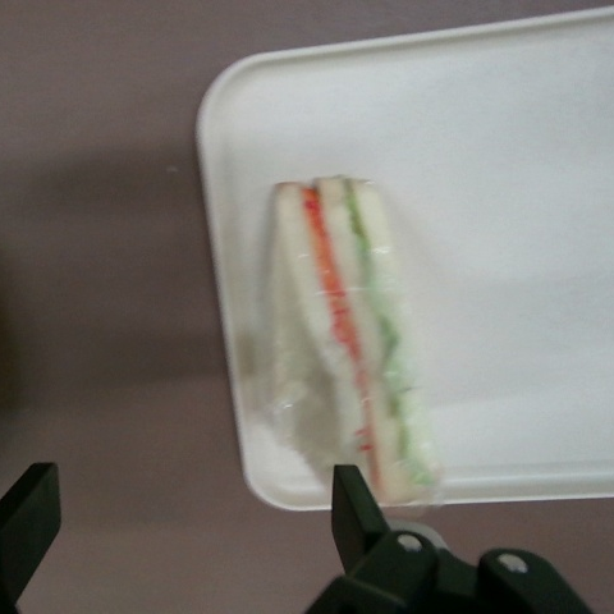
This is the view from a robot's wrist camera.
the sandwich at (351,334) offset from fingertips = right by 0.063 meters, up by 0.034 meters, forward by 0.061 meters
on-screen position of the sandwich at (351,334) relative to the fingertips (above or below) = above
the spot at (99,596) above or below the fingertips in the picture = below
